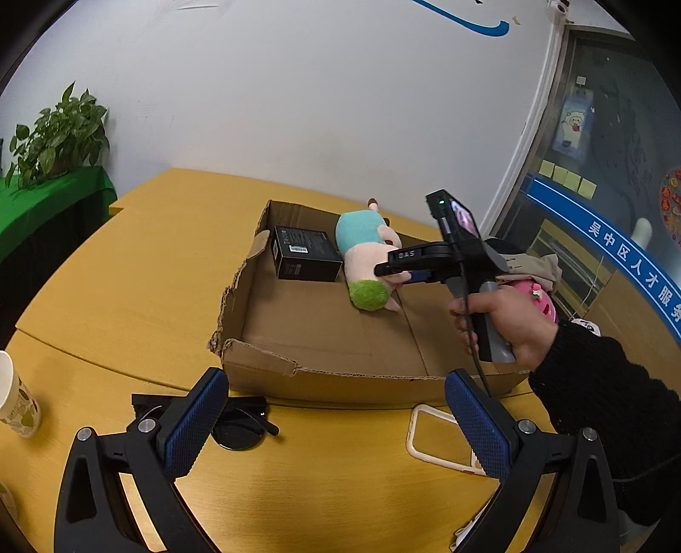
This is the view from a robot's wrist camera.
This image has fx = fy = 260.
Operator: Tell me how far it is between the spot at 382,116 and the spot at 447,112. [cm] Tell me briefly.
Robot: Straight line: 25.6 centimeters.
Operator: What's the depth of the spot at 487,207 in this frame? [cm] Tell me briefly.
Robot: Maybe 100.3 centimeters.
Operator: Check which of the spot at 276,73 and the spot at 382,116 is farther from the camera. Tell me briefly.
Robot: The spot at 382,116, I'd say.
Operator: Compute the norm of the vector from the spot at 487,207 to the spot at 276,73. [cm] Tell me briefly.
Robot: Estimated: 101.4 centimeters.
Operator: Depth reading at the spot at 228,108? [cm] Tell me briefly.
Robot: About 65.0 centimeters.
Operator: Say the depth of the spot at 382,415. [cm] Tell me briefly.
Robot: Approximately 27.7 centimeters.
